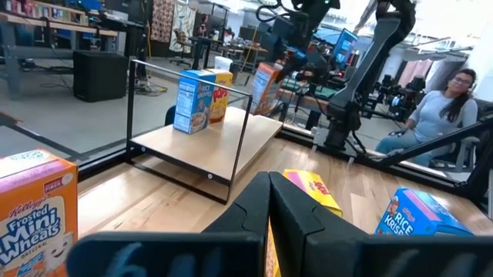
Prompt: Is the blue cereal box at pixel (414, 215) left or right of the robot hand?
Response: Right.

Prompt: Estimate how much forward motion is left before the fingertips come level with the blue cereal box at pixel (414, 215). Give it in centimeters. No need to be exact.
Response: The blue cereal box at pixel (414, 215) is 13 centimeters ahead.

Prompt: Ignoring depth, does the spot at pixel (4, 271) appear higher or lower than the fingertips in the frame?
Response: The spot at pixel (4, 271) is lower in the frame.

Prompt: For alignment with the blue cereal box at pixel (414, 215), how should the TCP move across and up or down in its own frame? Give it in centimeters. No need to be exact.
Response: The in-plane displacement from the gripper axis to the blue cereal box at pixel (414, 215) amounts to 17 centimeters right and 11 centimeters down.

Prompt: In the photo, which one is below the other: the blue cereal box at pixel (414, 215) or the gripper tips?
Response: In the photo, the blue cereal box at pixel (414, 215) is below the gripper tips.

